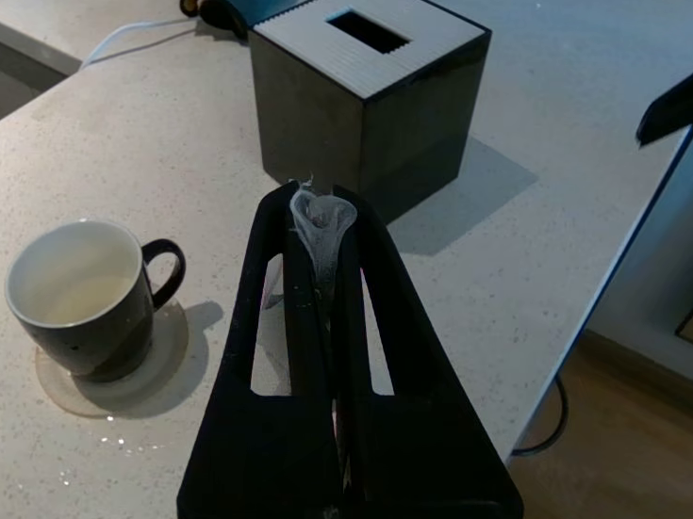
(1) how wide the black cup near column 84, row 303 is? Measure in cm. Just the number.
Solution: 10.0
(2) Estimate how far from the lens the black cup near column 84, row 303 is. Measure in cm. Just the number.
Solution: 41.4
